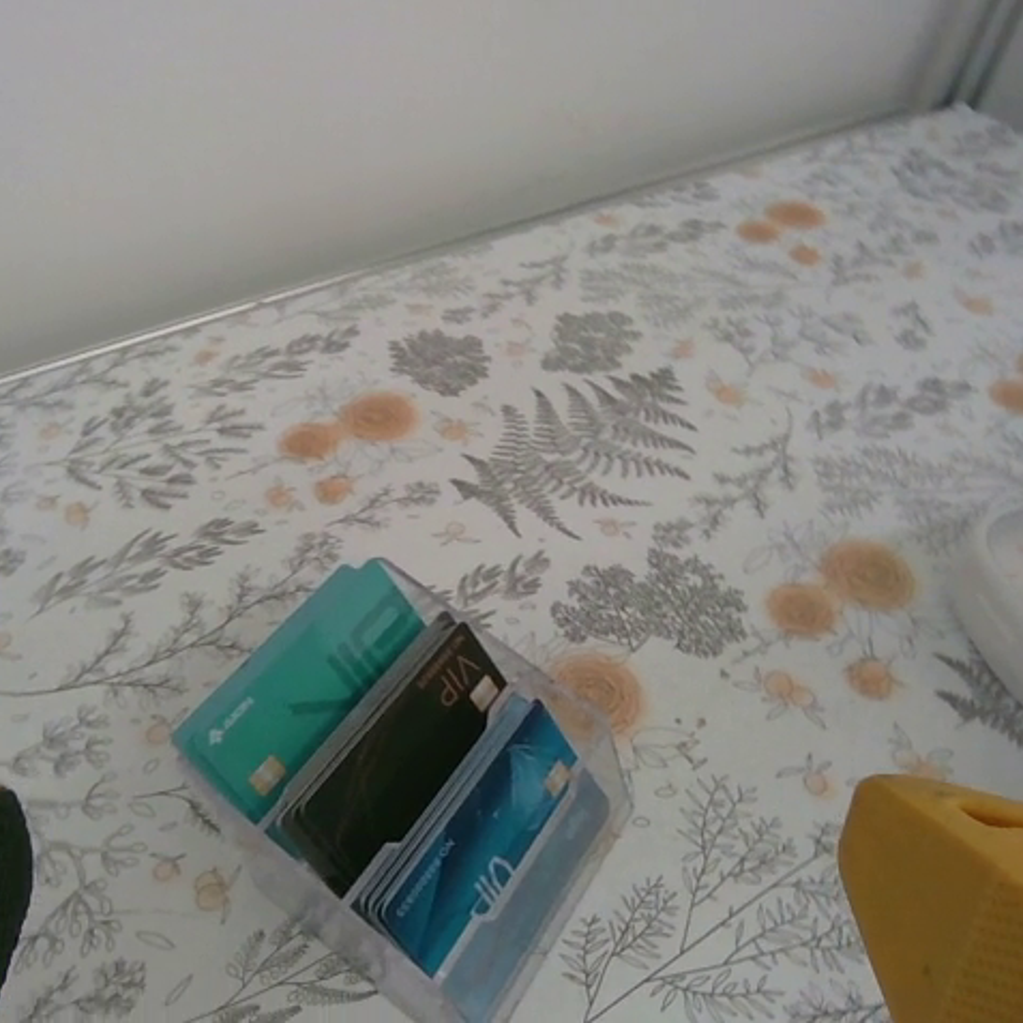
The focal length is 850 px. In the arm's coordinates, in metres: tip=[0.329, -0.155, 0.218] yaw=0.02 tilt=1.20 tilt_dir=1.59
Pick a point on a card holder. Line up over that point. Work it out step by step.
Card holder: at (481, 981)
Spot straight below the gripper: below the picture
Gap right in the picture ~ 0.014 m
Gap up in the picture ~ 0.032 m
Picture right, in the arm's axes = (cos(yaw), sin(yaw)) = (cos(0.02), sin(0.02)) = (1.000, 0.020)
Picture up, in the arm's axes = (-sin(yaw), cos(yaw)) = (-0.020, 1.000)
Move = gap right * picture right + gap up * picture up = 0.014 * (1.000, 0.020) + 0.032 * (-0.020, 1.000) = (0.013, 0.032) m
New position = tip + move = (0.329, -0.155) + (0.013, 0.032) = (0.342, -0.123) m
Distance to move = sqrt(0.013**2 + 0.032**2) = 0.035 m
Lined up already (within 0.02 m)? 0.035 >= 0.02, so no
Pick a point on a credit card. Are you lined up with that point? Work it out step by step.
Credit card: at (453, 882)
Spot straight below the gripper: below the picture
Gap right in the picture ~ 0.005 m
Gap up in the picture ~ 0.055 m
Picture right, in the arm's axes = (cos(yaw), sin(yaw)) = (cos(0.02), sin(0.02)) = (1.000, 0.020)
Picture up, in the arm's axes = (-sin(yaw), cos(yaw)) = (-0.020, 1.000)
Move = gap right * picture right + gap up * picture up = 0.005 * (1.000, 0.020) + 0.055 * (-0.020, 1.000) = (0.004, 0.055) m
New position = tip + move = (0.329, -0.155) + (0.004, 0.055) = (0.333, -0.100) m
Distance to move = sqrt(0.004**2 + 0.055**2) = 0.055 m
Lined up (within 0.02 m)? 0.055 >= 0.02, so no
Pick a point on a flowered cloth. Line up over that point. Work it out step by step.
Flowered cloth: at (687, 432)
Spot straight below the gripper: below the picture
Gap right in the picture ~ 0.138 m
Gap up in the picture ~ 0.299 m
Picture right, in the arm's axes = (cos(yaw), sin(yaw)) = (cos(0.02), sin(0.02)) = (1.000, 0.020)
Picture up, in the arm's axes = (-sin(yaw), cos(yaw)) = (-0.020, 1.000)
Move = gap right * picture right + gap up * picture up = 0.138 * (1.000, 0.020) + 0.299 * (-0.020, 1.000) = (0.132, 0.302) m
New position = tip + move = (0.329, -0.155) + (0.132, 0.302) = (0.461, 0.147) m
Distance to move = sqrt(0.132**2 + 0.302**2) = 0.330 m
Lined up already (within 0.02 m)? 0.330 >= 0.02, so no
